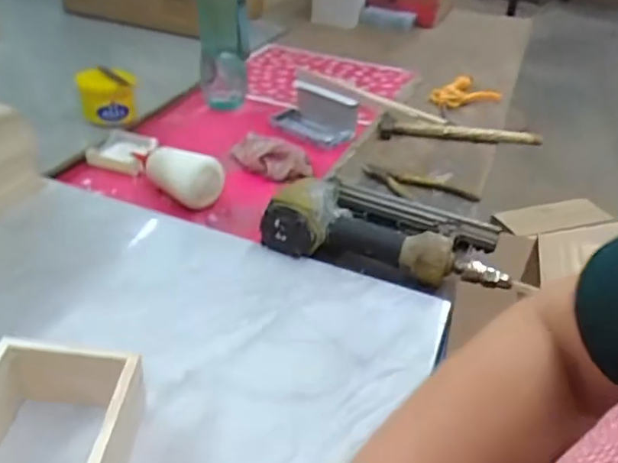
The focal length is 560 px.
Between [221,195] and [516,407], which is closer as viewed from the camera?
[516,407]

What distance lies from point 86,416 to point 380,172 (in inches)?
19.57

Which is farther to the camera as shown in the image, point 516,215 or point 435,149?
point 516,215

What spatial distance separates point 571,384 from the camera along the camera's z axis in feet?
1.026

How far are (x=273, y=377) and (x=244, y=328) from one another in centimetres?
6.0

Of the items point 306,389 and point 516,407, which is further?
point 306,389

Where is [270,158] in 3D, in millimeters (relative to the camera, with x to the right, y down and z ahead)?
(-52, -96, 744)

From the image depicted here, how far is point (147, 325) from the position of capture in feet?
1.625

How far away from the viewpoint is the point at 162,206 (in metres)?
0.699

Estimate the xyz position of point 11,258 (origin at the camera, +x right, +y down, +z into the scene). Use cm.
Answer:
(-30.0, 2.7, 56.0)

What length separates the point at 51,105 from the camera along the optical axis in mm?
949

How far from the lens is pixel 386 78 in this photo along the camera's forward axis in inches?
42.89

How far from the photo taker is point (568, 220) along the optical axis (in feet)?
4.549

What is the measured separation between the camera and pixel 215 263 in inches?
22.44

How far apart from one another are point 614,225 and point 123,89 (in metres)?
1.128

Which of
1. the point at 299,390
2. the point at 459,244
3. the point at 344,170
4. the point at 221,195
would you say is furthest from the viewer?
the point at 344,170

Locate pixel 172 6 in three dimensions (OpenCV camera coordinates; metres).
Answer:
(-0.283, -0.465, 1.158)

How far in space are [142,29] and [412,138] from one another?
700 mm

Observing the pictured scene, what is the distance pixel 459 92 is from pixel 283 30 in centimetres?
56.7

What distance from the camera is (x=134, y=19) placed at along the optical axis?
1.231 meters

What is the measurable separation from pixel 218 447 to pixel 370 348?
6.31 inches

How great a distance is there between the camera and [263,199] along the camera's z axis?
697mm

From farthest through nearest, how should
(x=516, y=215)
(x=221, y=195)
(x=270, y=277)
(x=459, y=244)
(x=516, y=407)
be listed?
(x=516, y=215), (x=221, y=195), (x=459, y=244), (x=270, y=277), (x=516, y=407)
